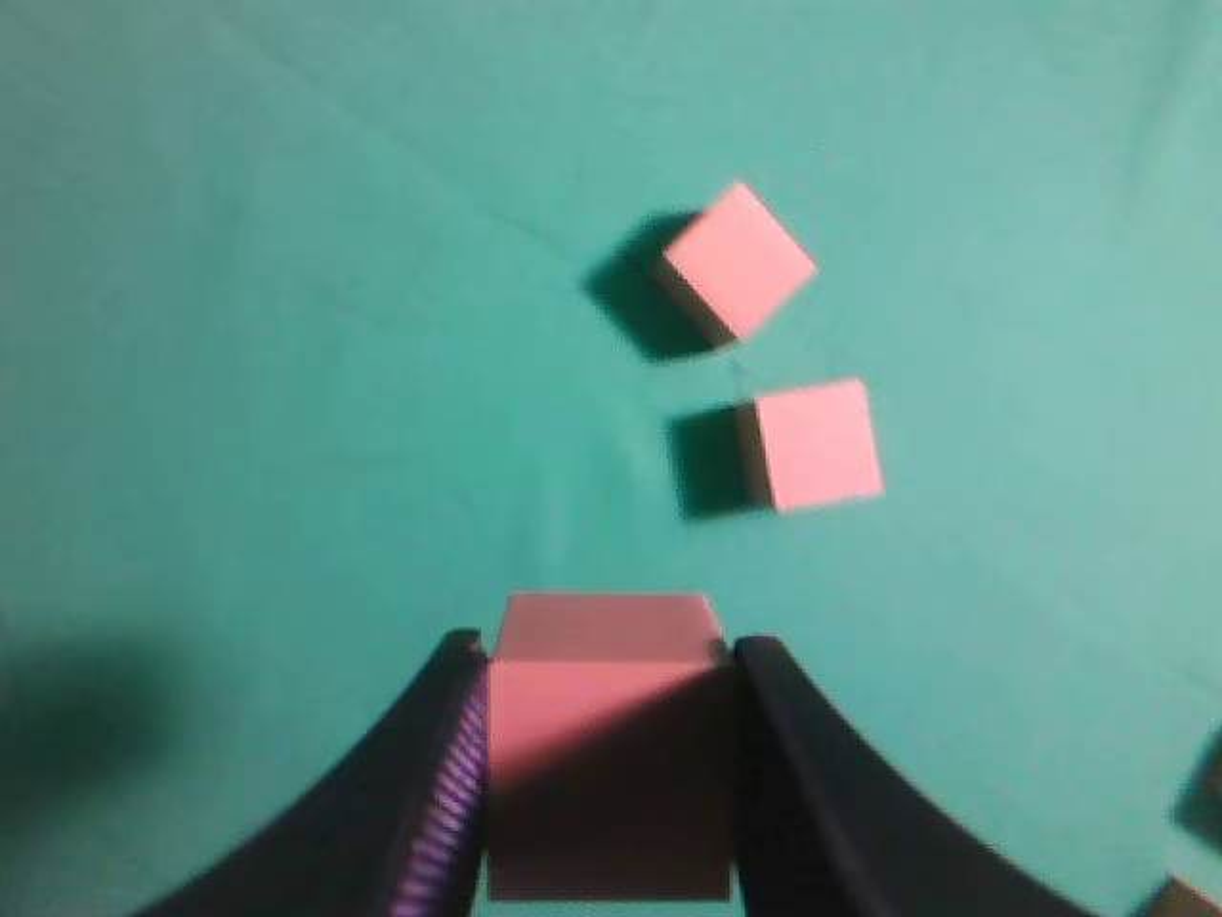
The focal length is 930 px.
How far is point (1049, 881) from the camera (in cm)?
29.1
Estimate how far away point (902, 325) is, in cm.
29.2
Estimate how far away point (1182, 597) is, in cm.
29.8
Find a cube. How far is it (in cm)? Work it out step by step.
Pixel: (608, 686)
Endpoints: (489, 746), (732, 746)
Span in the image = 732 − 489 = 243 px
Physical span ≈ 2.7 cm
Distance from the camera = focal length × physical span ÷ span in the image = 930 × 2.7 ÷ 243 = 10.3 cm
